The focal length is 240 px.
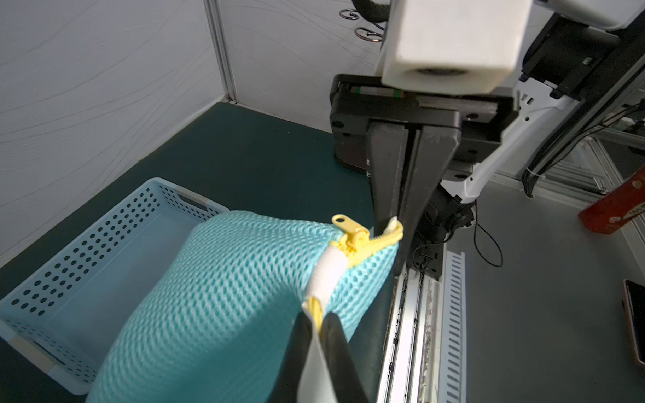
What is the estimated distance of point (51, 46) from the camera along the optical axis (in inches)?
16.66

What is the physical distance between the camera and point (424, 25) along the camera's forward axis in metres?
0.060

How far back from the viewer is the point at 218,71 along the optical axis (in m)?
0.821

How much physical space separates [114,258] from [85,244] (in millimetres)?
63

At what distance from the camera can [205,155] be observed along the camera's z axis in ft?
2.211

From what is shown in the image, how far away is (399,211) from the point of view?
0.139m

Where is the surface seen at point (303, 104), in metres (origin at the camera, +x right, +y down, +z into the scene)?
(-0.066, -0.315, 0.813)

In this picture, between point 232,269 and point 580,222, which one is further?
point 580,222

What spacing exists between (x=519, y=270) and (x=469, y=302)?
15.2cm

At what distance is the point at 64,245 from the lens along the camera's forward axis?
1.594 feet

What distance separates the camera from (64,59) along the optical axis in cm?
44.7

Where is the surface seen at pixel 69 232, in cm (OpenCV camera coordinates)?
(-54.5, 6.2, 50.4)

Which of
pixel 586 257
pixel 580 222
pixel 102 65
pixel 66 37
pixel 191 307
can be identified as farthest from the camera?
pixel 580 222

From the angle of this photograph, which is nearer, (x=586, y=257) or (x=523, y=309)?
(x=523, y=309)

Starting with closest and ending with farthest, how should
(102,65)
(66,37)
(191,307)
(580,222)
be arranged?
(191,307) < (66,37) < (102,65) < (580,222)

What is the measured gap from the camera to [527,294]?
1.630 ft

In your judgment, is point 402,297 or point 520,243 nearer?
point 402,297

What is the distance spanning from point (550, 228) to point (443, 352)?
0.435 m

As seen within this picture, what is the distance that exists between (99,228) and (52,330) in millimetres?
160

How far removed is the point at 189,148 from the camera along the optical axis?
0.686 metres

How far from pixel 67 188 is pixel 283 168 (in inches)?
19.28

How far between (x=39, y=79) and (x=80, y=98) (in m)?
0.068

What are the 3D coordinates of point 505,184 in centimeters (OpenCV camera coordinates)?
(52.0, -4.8, 68.6)
